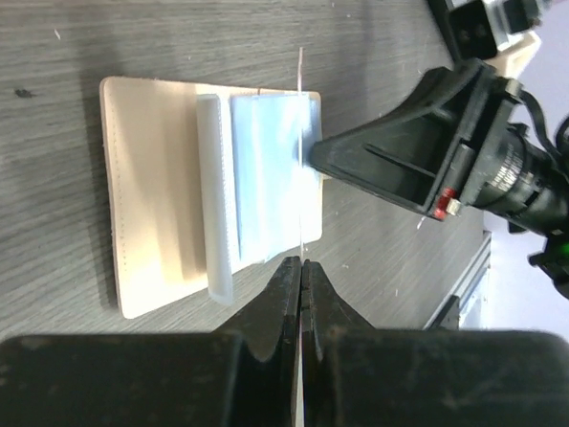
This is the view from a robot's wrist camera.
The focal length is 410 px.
Find the distance between the card holder at (154, 195) and the camera.
=> 7.9in
Find the distance between the worktop at (15, 42) and the camera.
=> 5.9in
Find the distance between the surface at (294, 245) and the camera.
=> 10.8in
Find the distance between the surface at (82, 417) and the camera.
=> 1.2in
Find the distance between the surface at (474, 249) and the camera.
=> 26.9in
Find the distance between the surface at (465, 332) and the camera.
=> 1.3in
Work out whether the surface at (543, 226) or the surface at (210, 154) is the more distant one.
=> The surface at (543, 226)
what depth is the surface at (540, 92) at
=> 24.0in
